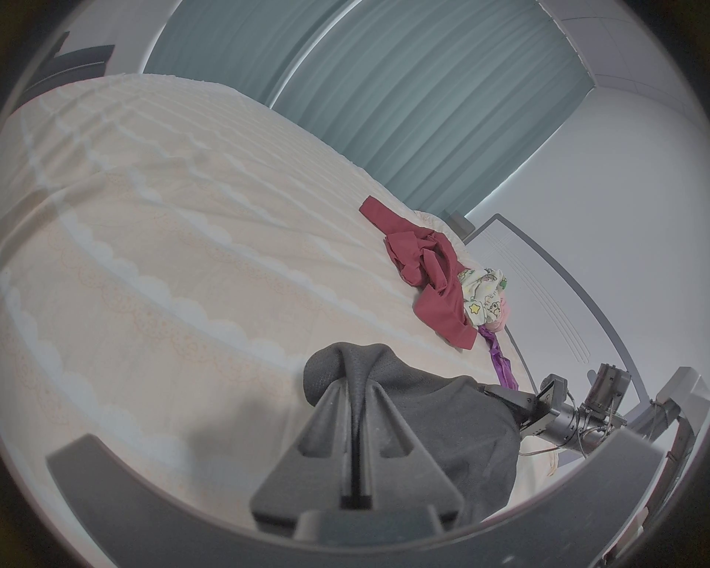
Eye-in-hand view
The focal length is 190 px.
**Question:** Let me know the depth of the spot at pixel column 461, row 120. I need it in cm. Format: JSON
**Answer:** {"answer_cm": 101.7}

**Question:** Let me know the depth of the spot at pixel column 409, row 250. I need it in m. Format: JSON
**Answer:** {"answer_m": 0.364}

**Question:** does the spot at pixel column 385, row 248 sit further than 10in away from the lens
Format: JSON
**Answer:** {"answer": true}

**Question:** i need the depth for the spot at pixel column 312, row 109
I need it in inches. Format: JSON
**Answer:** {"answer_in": 40.5}

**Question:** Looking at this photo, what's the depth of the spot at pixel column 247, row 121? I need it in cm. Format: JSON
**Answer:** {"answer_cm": 39.8}

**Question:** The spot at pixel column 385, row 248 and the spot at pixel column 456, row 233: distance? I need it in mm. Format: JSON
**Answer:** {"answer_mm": 1329}

